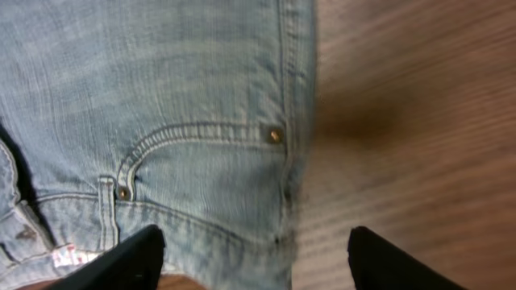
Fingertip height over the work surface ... 6.5cm
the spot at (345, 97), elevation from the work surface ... 0.0cm
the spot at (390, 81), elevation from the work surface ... 0.0cm
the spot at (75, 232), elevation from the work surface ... 1.8cm
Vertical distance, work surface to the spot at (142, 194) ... 1.6cm
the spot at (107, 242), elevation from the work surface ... 2.1cm
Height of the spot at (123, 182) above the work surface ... 1.5cm
